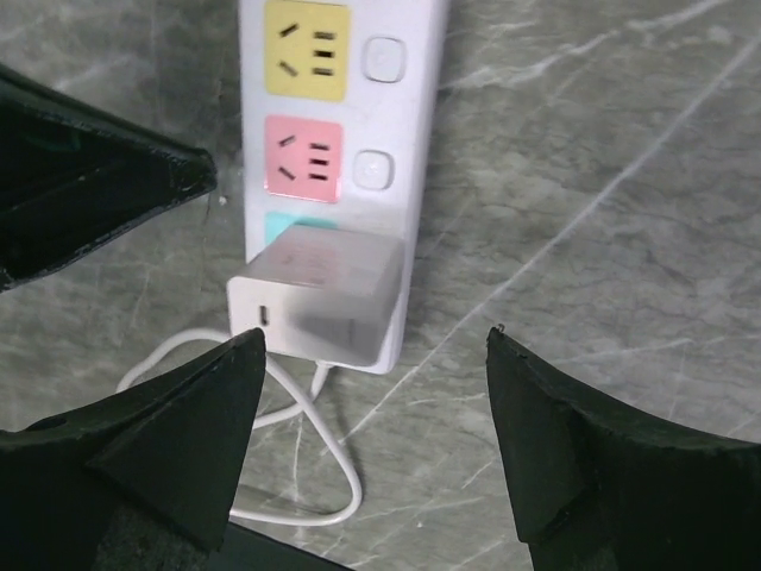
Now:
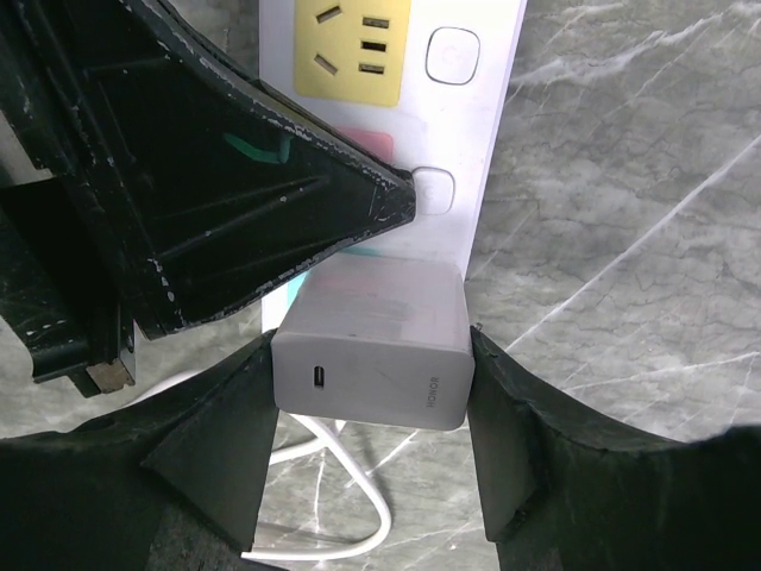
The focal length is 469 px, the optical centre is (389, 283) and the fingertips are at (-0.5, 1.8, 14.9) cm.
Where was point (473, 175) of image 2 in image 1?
[407, 156]
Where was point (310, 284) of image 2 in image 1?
[274, 245]
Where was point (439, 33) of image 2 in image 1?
[372, 42]
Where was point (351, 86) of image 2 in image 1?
[308, 85]
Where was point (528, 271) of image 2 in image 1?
[472, 252]
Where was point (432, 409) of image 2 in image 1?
[351, 346]
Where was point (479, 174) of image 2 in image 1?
[411, 155]
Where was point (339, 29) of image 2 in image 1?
[297, 41]
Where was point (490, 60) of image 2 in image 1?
[412, 62]
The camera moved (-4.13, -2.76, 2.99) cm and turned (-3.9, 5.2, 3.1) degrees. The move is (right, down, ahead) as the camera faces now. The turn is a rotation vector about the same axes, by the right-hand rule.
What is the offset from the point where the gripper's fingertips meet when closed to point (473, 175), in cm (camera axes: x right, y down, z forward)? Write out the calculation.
Match in image 1: (407, 156)
Lens distortion: small
Without the rotation = (407, 156) rotated by (3.9, -5.2, -3.1) degrees = (356, 121)
Shift in x = 356 - 473 = -117 px
Pixels from centre = 356 - 389 = -33 px
Depth = (focal length · move right - pixels from centre · move ahead) / shift = (469 · (-4.13) - (-33) · 2.99) / (-117) = (-1936.97 - (-98.67)) / (-117) = -1838.3 / (-117) = 15.7 cm
Right of the camera = (x - centre x) · depth / focal length = (473 - 389) · 15.7 / 469 = 2.8 cm
Down from the camera = (y - centre y) · depth / focal length = (175 - 283) · 15.7 / 469 = -3.6 cm
Offset = (right, down, depth) - fingertips = (2.8, -3.6, 15.7) - (-0.5, 1.8, 14.9) = (3.3, -5.4, 0.8) cm
Would the fingertips close on that exact spot? no
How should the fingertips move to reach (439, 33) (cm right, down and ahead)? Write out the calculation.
Match in image 1: (372, 42)
Lens distortion: small
Without the rotation = (372, 42) rotated by (3.9, -5.2, -3.1) degrees = (313, 0)
Shift in x = 313 - 439 = -126 px
Pixels from centre = 313 - 389 = -76 px
Depth = (focal length · move right - pixels from centre · move ahead) / shift = (469 · (-4.13) - (-76) · 2.99) / (-126) = (-1936.97 - (-227.24)) / (-126) = -1709.73 / (-126) = 13.6 cm
Right of the camera = (x - centre x) · depth / focal length = (439 - 389) · 13.6 / 469 = 1.4 cm
Down from the camera = (y - centre y) · depth / focal length = (33 - 283) · 13.6 / 469 = -7.2 cm
Offset = (right, down, depth) - fingertips = (1.4, -7.2, 13.6) - (-0.5, 1.8, 14.9) = (1.9, -9.0, -1.3) cm
Would the fingertips close on that exact spot? no
